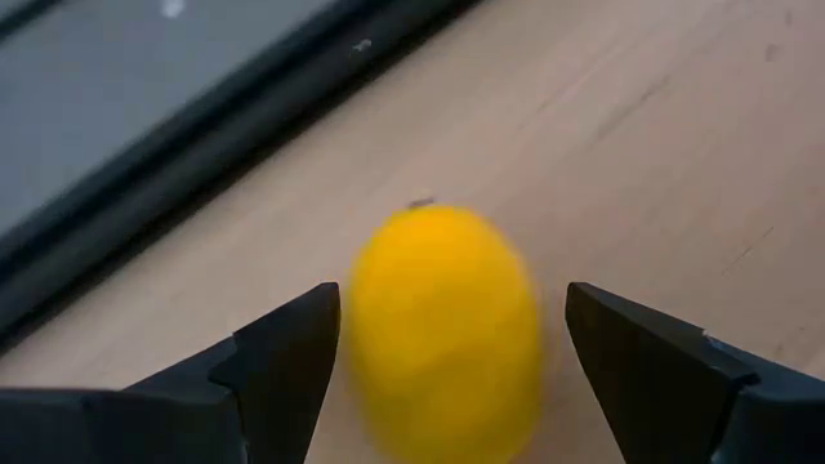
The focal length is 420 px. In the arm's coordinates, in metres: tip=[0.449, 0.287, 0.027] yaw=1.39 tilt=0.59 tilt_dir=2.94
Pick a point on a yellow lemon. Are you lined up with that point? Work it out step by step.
Yellow lemon: at (444, 328)
Going straight down, the gripper lands at: (453, 309)
Error right in the picture ≈ -0.002 m
Error up in the picture ≈ -0.004 m
Picture right, in the arm's axes = (cos(yaw), sin(yaw)) = (cos(1.39), sin(1.39)) = (0.180, 0.984)
Picture up, in the arm's axes = (-sin(yaw), cos(yaw)) = (-0.984, 0.180)
Move = error right * picture right + error up * picture up = -0.002 * (0.180, 0.984) + (-0.004) * (-0.984, 0.180) = (0.004, -0.003) m
Goal = tip + move = (0.449, 0.287) + (0.004, -0.003) = (0.453, 0.284) m
Length of the move = sqrt(0.004^2 + (-0.003)^2) = 0.005 m
Lined up (within 0.02 m)? 0.005 < 0.02, so yes
